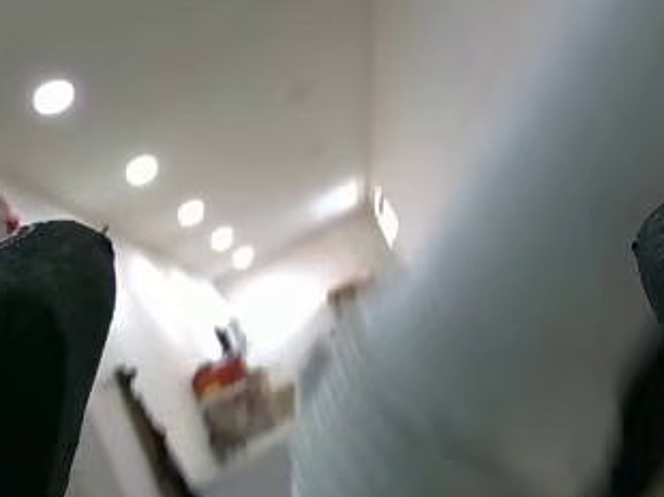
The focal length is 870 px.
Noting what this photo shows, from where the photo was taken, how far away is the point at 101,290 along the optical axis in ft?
0.302

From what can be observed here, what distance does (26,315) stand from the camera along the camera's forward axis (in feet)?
0.253

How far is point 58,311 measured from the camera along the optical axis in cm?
8.2

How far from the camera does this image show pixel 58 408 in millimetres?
81

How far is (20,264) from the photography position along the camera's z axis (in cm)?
8.0

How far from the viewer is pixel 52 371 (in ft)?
0.261
